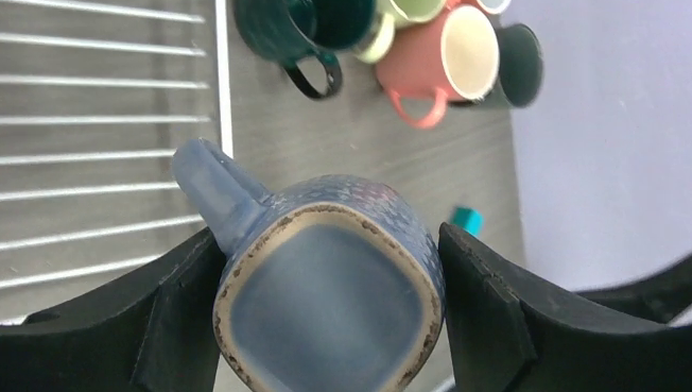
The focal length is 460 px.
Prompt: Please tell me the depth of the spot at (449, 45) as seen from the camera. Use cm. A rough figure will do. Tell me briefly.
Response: Approximately 43 cm.

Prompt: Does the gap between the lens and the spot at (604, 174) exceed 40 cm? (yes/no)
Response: yes

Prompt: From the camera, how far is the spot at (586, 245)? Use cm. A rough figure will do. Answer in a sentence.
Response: Its depth is about 65 cm.

